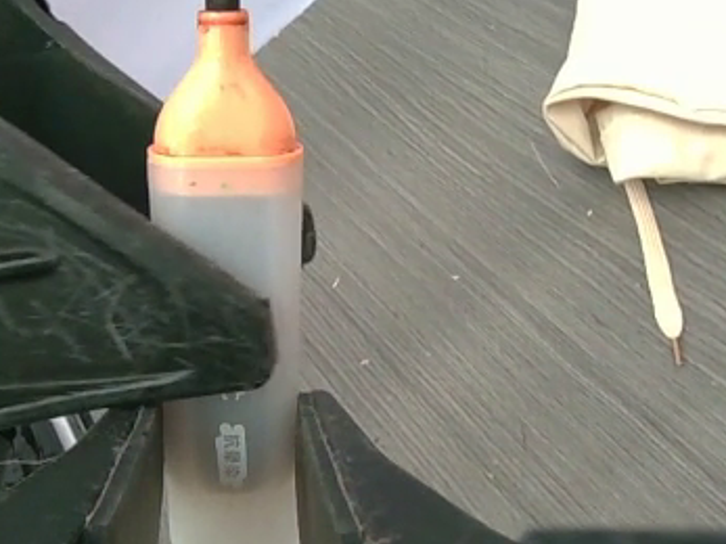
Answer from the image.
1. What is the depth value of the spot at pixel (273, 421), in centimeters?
The camera is 13.3 centimeters from the spot at pixel (273, 421).
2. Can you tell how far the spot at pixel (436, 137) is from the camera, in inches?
The depth is 19.8 inches.
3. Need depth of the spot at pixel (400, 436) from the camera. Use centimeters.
Looks like 40.8 centimeters.
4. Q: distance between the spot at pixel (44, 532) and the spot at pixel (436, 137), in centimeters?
It comes to 44.5 centimeters.
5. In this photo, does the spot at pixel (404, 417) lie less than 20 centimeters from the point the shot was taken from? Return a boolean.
false
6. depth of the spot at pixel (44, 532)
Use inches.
It's 3.0 inches away.
